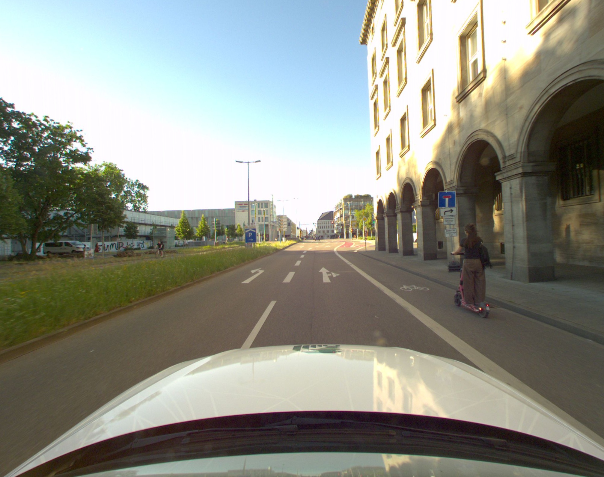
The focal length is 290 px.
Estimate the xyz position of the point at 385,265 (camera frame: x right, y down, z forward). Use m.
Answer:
(4.25, 1.37, 14.64)

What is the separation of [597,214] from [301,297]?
9914 mm

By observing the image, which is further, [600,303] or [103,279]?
[103,279]

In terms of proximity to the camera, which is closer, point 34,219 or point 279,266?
point 279,266

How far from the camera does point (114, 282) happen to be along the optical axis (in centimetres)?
698

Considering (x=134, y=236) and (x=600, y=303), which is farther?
(x=134, y=236)

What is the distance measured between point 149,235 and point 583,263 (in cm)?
7488

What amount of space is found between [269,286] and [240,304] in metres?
2.49

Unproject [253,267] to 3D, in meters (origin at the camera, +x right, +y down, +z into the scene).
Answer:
(-2.49, 1.47, 15.26)

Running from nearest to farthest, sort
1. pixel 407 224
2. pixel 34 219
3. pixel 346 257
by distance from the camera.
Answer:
pixel 407 224 < pixel 346 257 < pixel 34 219

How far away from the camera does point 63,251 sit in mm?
39550

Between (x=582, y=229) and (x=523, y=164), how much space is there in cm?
456

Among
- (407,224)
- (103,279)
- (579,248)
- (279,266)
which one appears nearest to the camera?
(103,279)

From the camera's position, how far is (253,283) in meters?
9.90

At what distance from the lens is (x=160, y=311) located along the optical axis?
6.25m

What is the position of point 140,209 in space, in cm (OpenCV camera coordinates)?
(-4398, -781, 8135)

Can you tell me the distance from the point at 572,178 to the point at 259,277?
1195 centimetres

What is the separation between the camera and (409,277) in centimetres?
1043

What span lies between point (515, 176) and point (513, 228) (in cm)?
141

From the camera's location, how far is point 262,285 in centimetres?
919

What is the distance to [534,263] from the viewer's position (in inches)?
296

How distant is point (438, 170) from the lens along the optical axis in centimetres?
1348

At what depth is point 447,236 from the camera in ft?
35.4
